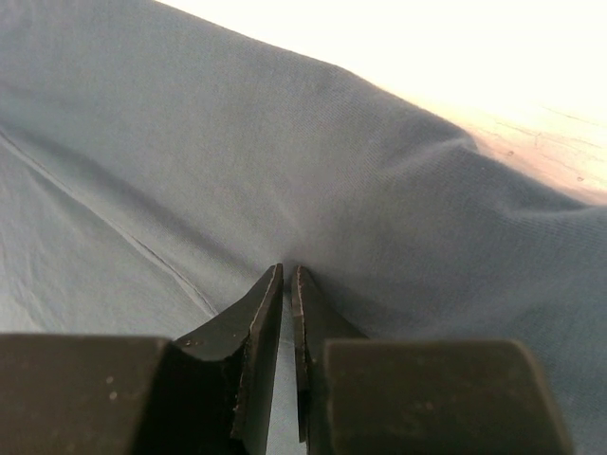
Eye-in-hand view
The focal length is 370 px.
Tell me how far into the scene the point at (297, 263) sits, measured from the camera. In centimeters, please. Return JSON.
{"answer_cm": 14.6}

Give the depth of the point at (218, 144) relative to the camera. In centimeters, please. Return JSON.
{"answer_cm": 16.1}

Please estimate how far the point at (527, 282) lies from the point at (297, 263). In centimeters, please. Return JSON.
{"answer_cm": 7.8}

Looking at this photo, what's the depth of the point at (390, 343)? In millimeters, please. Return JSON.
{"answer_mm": 33}

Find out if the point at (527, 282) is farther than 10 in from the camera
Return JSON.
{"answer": false}

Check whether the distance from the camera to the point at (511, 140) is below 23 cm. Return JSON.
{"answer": true}

